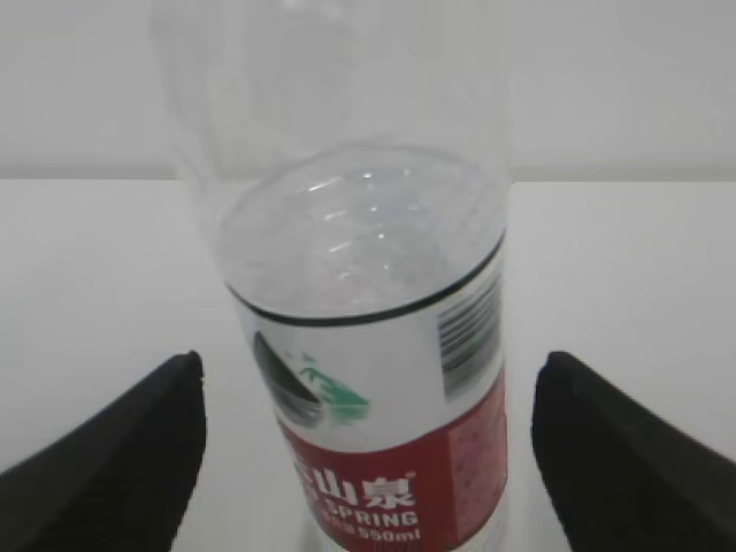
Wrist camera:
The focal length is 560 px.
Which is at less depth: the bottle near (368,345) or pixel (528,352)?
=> The bottle near (368,345).
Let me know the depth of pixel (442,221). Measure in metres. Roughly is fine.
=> 0.34 m.
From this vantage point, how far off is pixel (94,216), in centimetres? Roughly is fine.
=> 40 cm.
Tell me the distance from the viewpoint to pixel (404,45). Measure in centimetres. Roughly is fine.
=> 34 cm.
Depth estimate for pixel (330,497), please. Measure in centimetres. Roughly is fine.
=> 14 cm.
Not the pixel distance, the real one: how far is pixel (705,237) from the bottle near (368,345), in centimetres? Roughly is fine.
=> 26 cm.
